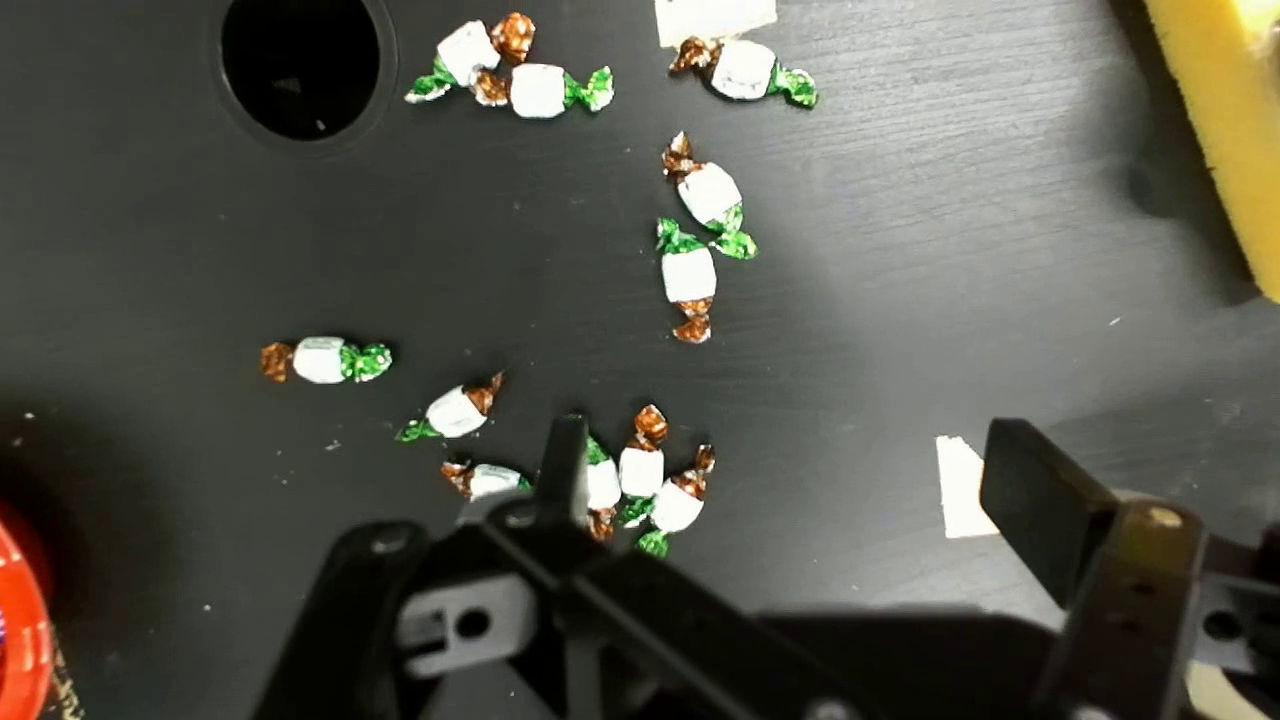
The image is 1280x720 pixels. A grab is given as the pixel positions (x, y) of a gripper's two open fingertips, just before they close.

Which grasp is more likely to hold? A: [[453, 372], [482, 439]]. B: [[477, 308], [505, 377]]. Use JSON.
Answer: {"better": "A", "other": "slips"}

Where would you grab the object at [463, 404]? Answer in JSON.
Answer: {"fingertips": [[437, 369], [474, 450]]}

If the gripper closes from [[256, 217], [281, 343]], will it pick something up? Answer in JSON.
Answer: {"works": false, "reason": "misses"}

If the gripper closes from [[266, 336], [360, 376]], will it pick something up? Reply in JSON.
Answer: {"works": false, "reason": "finger_hits_object"}

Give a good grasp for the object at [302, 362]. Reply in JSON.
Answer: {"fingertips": [[346, 317], [347, 400]]}

